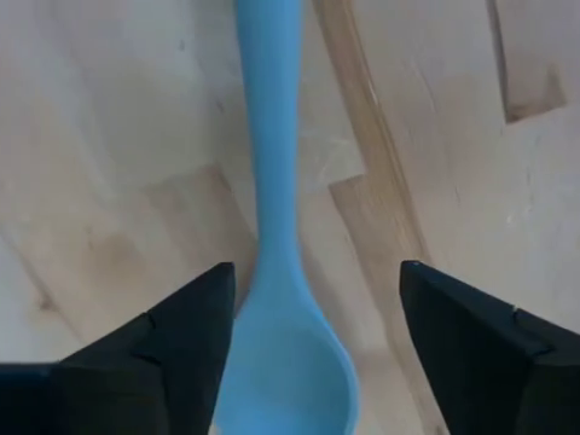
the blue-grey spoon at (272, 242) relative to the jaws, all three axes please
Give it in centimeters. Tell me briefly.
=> 1.6 centimetres left, 0.3 centimetres up and 2.3 centimetres forward, gripper frame.
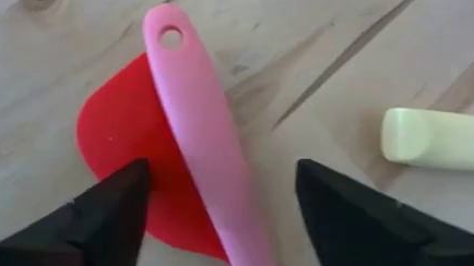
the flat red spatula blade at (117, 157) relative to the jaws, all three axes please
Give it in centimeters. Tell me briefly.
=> 3.1 centimetres left, 0.8 centimetres up and 0.6 centimetres back, gripper frame.
